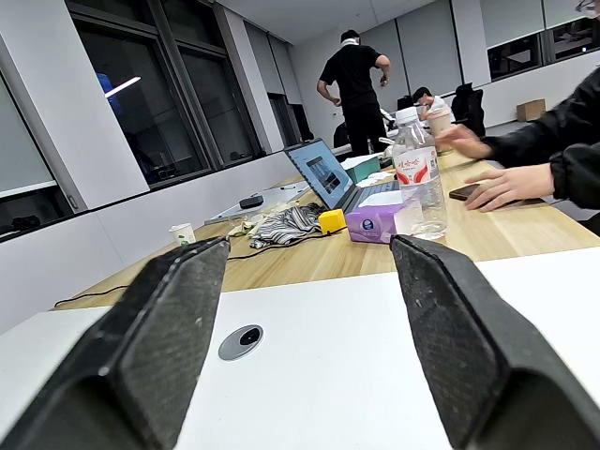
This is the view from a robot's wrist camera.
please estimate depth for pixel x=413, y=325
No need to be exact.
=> About 8 cm
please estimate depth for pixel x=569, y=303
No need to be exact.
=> About 26 cm
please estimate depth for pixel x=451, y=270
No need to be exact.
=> About 7 cm
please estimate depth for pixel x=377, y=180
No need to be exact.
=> About 114 cm
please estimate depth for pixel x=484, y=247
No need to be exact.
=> About 43 cm
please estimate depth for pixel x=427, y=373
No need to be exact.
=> About 8 cm
